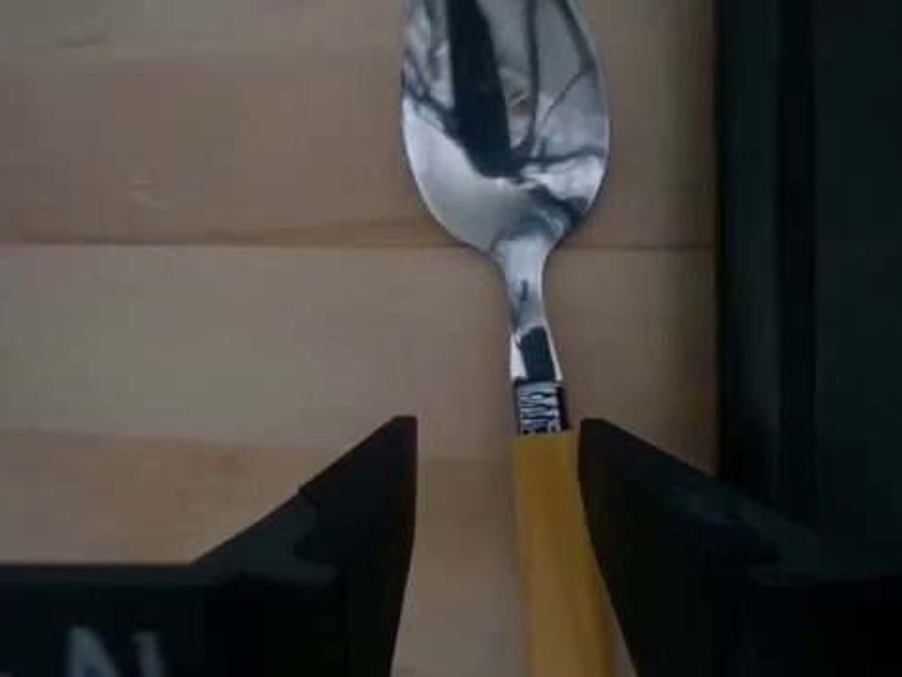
Question: If the end effector travels 2.7cm straight along where it's pointed, does it stop short of the spoon? Yes or no?
Answer: yes

Question: What planar move lines the claw up with the orange handle, no forward motion? Roughly is fine.
Answer: 1cm to the right, 3cm down

